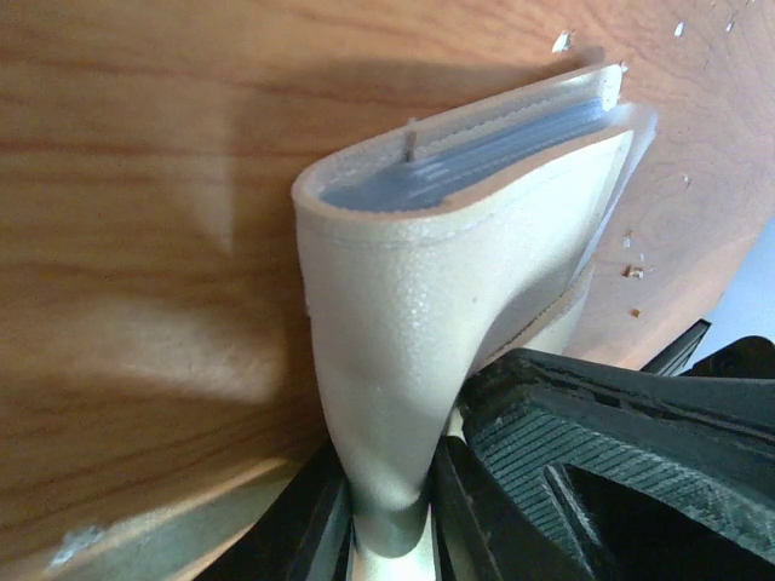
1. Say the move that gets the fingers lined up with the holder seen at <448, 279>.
Right by 0.6 centimeters; up by 5.0 centimeters
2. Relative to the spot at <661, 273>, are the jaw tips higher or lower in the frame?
Lower
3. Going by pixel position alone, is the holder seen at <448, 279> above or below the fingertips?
Above
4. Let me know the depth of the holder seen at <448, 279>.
About 5.5 centimeters
